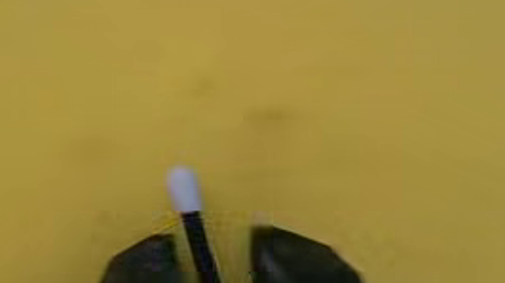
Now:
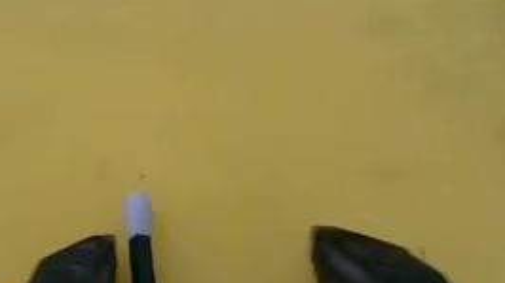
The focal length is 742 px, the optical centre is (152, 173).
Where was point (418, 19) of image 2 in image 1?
[138, 136]
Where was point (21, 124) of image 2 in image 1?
out of view
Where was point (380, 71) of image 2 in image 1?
[58, 210]
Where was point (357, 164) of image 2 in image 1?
out of view
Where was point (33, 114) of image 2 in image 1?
out of view
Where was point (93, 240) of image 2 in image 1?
on the gripper
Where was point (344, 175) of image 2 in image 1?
out of view
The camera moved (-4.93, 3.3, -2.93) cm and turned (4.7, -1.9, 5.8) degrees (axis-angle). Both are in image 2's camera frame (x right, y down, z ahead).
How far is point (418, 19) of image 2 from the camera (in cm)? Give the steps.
Match in image 1: (138, 136)
Lens distortion: small
With the camera's turn undone = (138, 136) rotated by (-4.7, 1.9, -5.8) degrees = (162, 197)
Shift in x = 162 − 418 = -256 px
Pixels from centre = 162 − 152 = 10 px
Depth = (focal length × move right − pixels from centre × move ahead) ÷ shift = (742 × (-4.93) − 10 × (-2.93)) ÷ (-256) = (-3658.06 − (-29.3)) ÷ (-256) = -3628.76 ÷ (-256) = 14.2 cm
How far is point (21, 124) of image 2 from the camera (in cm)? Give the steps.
Match in image 1: out of view, so can't triangulate
Depth ≈ 12.1 cm
